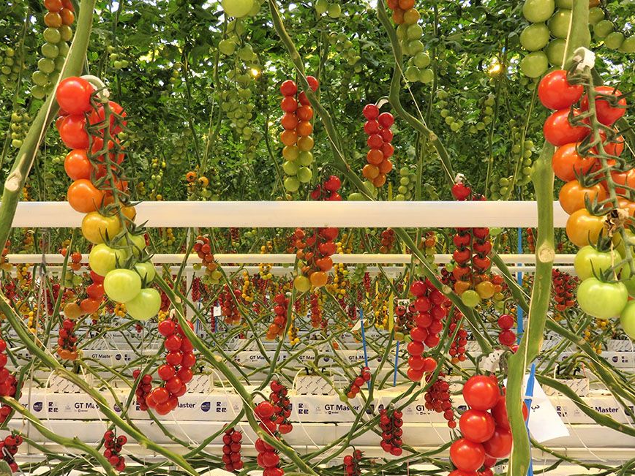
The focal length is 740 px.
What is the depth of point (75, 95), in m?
0.64
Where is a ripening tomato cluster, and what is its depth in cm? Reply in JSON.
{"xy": [595, 224], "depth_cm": 56.6}
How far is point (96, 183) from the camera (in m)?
0.65
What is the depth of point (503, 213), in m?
0.81
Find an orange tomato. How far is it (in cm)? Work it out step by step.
Pixel: (579, 195)
Edges: (558, 199), (606, 190)
Span in pixels = √((606 - 558)² + (199 - 190)²) = 49 px
True span ≈ 3.9 cm
Distance from the camera = focal length × true span / span in pixels = 740 × 3.9 / 49 = 58.9 cm
